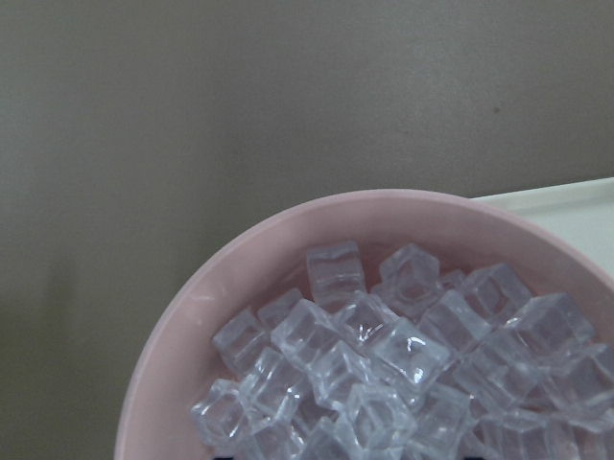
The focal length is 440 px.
Estimate how far from the lens the spot at column 217, row 224 is. Tell me briefly. About 292 mm.
Assess if the spot at column 268, row 320 is at a larger distance from the camera than the spot at column 352, row 438. Yep.
Can you tell me which is farther away, the spot at column 250, row 271 or the spot at column 10, row 93? Answer in a sentence. The spot at column 10, row 93 is the more distant one.
Can you measure the spot at column 10, row 93 to the spot at column 268, row 320? Tell me briefly. Around 302 mm.
